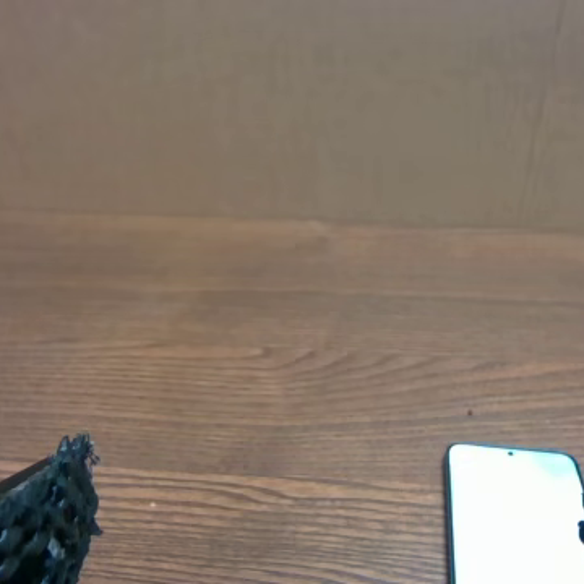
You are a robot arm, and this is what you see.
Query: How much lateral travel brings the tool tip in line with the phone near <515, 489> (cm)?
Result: Right by 9.3 cm.
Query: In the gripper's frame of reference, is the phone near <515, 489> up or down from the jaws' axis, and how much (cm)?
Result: Down by 15.4 cm.
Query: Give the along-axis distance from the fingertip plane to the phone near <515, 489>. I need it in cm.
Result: Roughly 14.4 cm.
